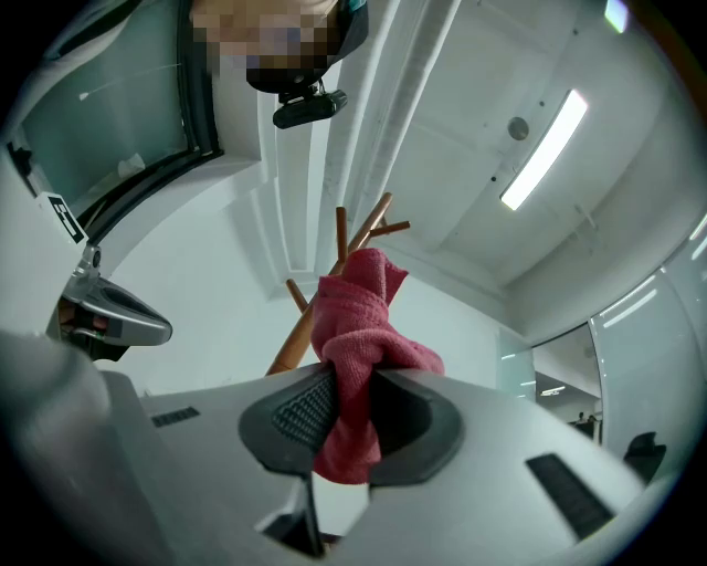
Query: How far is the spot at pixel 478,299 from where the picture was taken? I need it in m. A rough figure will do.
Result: About 2.03 m.
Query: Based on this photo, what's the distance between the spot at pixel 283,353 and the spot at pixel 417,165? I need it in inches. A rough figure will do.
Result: approx 83 in
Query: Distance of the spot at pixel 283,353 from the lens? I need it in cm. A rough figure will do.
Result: Around 20 cm.
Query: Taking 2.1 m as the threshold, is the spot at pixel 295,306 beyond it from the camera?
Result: No
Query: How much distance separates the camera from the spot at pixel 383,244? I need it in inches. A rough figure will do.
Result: Its depth is about 84 in.
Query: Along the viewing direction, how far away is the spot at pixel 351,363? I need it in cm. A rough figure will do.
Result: Estimated at 9 cm.
